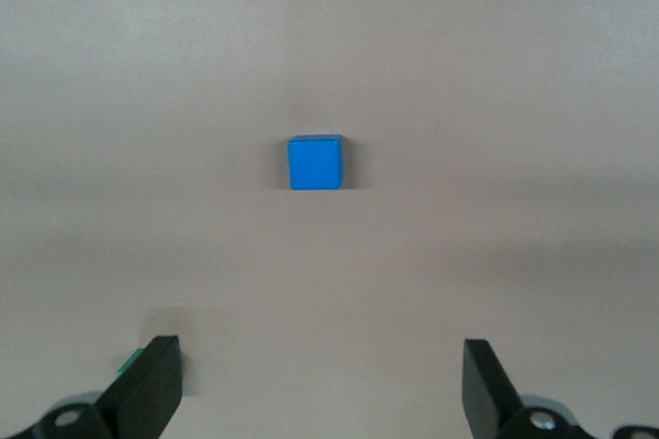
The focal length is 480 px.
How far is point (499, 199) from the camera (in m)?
0.52
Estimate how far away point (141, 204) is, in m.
0.54
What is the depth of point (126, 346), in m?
0.58
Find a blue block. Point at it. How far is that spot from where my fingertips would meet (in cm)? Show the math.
Where the fingertips would meet: at (327, 351), depth ≈ 16.4 cm
Blue block: at (315, 154), depth ≈ 47.7 cm
Forward = object depth − fingertip depth = 47.7 − 16.4 = 31.3 cm
Right of the fingertips ≈ -3.2 cm
Down from the fingertips ≈ -8.1 cm
Straight-line distance = √(forward² + right² + down²) = √(31.3² + (-3.2)² + (-8.1)²) = 32.5 cm
